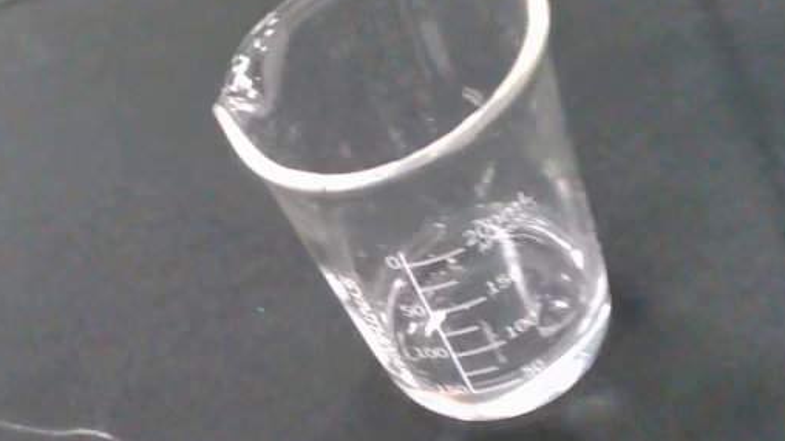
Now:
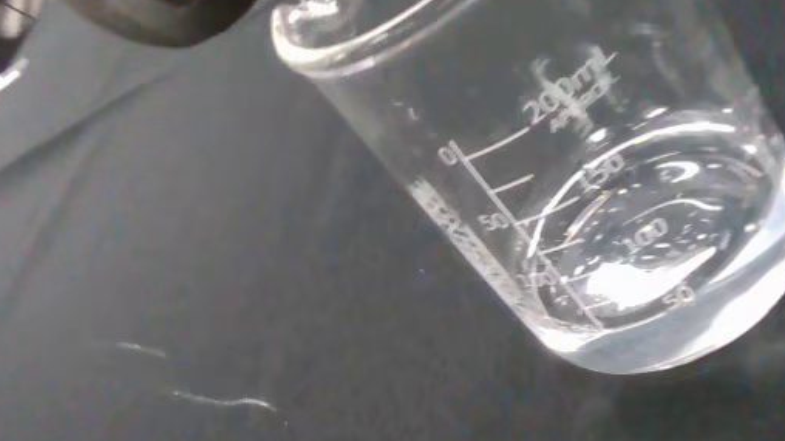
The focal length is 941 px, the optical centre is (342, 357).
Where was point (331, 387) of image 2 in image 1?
[180, 420]
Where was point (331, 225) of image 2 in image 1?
[148, 252]
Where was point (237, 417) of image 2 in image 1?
out of view
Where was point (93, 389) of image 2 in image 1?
out of view
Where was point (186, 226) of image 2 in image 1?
out of view
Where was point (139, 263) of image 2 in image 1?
out of view
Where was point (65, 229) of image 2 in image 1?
out of view
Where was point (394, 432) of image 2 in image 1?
out of view
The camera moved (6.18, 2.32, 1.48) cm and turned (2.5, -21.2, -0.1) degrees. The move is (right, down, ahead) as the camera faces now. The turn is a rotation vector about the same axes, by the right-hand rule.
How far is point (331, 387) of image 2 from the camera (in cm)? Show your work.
In image 1: (180, 420)
Lens distortion: small
Corrected for the turn = (180, 420) rotated by (-2.5, 21.2, 0.1) degrees = (532, 462)
Disparity in x = 532 - 331 = 201 px
Pixels from centre = 532 - 342 = 190 px
Depth = (focal length · move right - pixels from centre · move ahead) / disparity = (941 · 6.18 - 190 · 1.48) / 201 = (5815.38 - 281.2) / 201 = 5534.18 / 201 = 27.5 cm
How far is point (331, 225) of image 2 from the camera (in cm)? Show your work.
In image 1: (148, 252)
Lens distortion: small
Corrected for the turn = (148, 252) rotated by (-2.5, 21.2, 0.1) degrees = (501, 294)
Disparity in x = 501 - 331 = 170 px
Pixels from centre = 501 - 342 = 159 px
Depth = (focal length · move right - pixels from centre · move ahead) / disparity = (941 · 6.18 - 159 · 1.48) / 170 = (5815.38 - 235.32) / 170 = 5580.06 / 170 = 32.8 cm
